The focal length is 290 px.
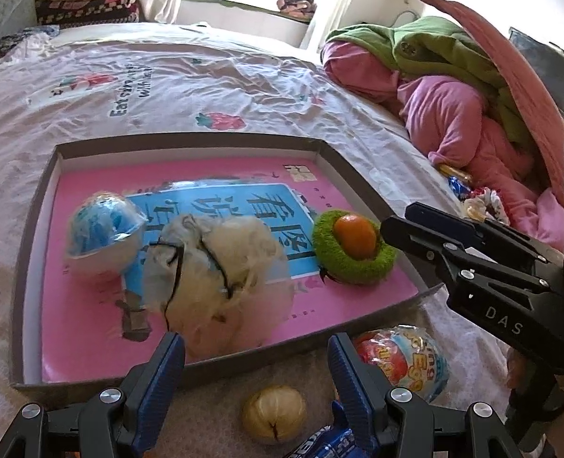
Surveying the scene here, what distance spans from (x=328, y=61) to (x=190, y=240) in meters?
0.94

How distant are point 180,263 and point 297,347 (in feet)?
0.26

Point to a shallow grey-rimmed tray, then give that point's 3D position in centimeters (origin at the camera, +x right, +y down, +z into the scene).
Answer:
(28, 269), at (-15.6, 2.0, 12.8)

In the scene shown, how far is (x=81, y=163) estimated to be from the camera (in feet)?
0.75

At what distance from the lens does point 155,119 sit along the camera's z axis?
341 mm

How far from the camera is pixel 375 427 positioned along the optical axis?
0.06 m

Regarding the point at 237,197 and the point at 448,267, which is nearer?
the point at 448,267

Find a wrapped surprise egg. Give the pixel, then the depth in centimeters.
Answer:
[404, 358], 13.5 centimeters

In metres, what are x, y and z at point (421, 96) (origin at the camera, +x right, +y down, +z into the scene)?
(0.365, -0.353, 0.645)

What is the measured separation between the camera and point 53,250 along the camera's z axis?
0.533ft

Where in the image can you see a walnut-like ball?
(272, 415)

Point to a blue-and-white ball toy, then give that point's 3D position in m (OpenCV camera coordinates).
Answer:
(103, 236), at (-0.090, 0.002, 0.128)

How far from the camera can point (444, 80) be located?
613 millimetres

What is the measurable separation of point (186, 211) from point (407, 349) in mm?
191

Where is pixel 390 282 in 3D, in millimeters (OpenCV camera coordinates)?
(95, 44, 240)

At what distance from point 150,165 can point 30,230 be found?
0.14 metres

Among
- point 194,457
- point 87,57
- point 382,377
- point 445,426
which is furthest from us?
point 87,57

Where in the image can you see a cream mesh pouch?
(226, 284)

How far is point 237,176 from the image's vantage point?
0.946ft

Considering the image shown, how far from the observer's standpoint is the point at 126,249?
13.9cm

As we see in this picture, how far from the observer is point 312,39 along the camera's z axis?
2.45m

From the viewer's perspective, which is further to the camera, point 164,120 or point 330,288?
point 164,120
